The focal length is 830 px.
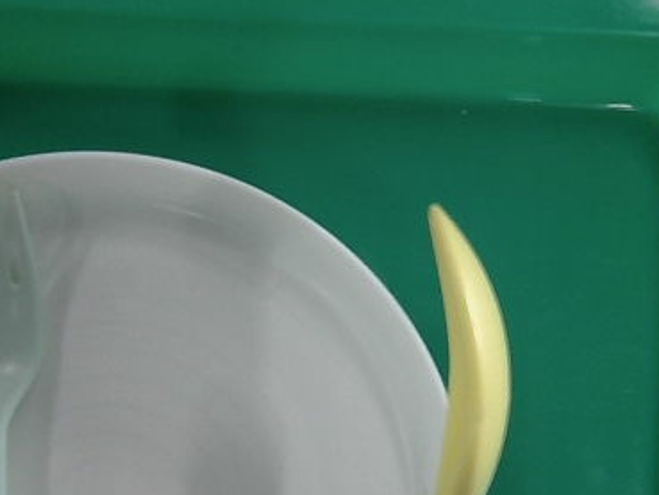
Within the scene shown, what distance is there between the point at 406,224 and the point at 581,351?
62 mm

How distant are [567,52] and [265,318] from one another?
4.17 inches

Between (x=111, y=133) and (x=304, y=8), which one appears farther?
(x=111, y=133)

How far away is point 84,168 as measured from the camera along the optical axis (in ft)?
0.699

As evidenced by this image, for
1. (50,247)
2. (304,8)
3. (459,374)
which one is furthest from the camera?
(50,247)

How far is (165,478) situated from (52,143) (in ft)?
0.312

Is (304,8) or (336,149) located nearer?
(304,8)

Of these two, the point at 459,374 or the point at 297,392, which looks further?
the point at 297,392

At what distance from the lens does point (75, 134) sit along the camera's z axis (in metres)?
0.231

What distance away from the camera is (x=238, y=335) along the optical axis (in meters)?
0.225

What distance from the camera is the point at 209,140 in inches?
9.12

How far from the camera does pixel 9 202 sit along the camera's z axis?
0.216 meters

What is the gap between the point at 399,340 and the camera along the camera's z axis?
21.2 cm

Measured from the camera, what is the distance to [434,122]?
0.233m

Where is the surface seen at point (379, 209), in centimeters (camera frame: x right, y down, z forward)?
(1.4, -1.0, 23.2)

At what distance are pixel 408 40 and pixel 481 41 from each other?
0.73 inches

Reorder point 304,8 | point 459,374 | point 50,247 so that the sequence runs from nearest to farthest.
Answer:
point 459,374 → point 304,8 → point 50,247

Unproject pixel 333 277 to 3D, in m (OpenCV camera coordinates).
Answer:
(0.001, 0.008, 0.216)

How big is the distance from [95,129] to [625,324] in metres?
0.158

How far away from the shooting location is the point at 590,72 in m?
0.221

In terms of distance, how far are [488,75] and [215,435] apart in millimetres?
122

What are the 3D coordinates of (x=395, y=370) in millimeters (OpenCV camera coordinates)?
(17, 33, 217)

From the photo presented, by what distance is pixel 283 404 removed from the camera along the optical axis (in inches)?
8.82
